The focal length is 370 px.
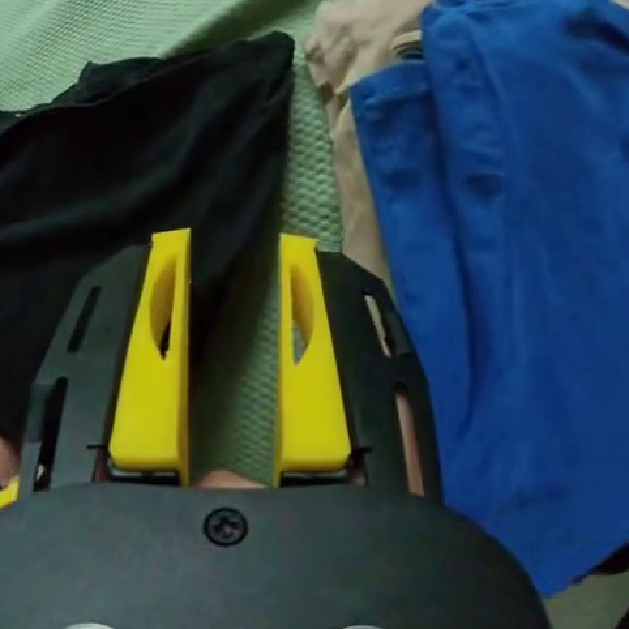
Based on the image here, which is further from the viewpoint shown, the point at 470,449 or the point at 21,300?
the point at 21,300

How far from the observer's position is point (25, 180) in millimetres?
272

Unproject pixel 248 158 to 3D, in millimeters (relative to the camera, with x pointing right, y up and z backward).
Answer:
(-44, 108, -239)

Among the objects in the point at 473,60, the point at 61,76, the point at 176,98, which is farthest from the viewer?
the point at 61,76

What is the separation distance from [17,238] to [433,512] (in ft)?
1.302

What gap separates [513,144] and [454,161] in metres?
0.030

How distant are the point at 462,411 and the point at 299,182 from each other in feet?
0.578

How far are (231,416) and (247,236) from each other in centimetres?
12.8

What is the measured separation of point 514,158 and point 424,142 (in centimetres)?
4.3

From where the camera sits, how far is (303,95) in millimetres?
239

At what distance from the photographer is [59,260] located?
285mm

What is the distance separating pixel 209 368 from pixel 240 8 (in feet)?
0.934

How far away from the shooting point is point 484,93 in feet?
0.467

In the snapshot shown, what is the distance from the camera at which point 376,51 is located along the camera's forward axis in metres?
0.173

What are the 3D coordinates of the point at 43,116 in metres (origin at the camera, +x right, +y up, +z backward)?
(-0.248, 0.180, -0.246)

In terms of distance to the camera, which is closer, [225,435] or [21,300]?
[225,435]

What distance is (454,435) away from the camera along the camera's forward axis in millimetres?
163

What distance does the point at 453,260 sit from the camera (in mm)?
165

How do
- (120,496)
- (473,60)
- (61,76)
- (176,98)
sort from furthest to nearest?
(61,76) > (176,98) > (473,60) > (120,496)

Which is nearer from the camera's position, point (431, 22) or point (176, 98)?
point (431, 22)

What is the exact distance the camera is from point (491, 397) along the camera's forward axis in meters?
0.155

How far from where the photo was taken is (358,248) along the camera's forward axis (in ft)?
0.679

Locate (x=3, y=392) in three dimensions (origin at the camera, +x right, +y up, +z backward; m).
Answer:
(-0.327, -0.100, -0.304)
